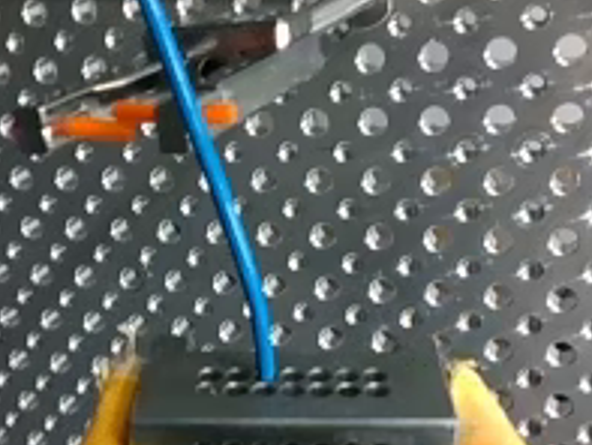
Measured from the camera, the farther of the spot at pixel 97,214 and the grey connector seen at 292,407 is the spot at pixel 97,214.
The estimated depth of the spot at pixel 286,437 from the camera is 4 in.
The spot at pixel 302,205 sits 13 in from the camera.
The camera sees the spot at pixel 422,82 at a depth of 11 in.
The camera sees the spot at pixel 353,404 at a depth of 4 in.
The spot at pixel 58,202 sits 14 in from the camera.
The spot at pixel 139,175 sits 13 in from the camera.
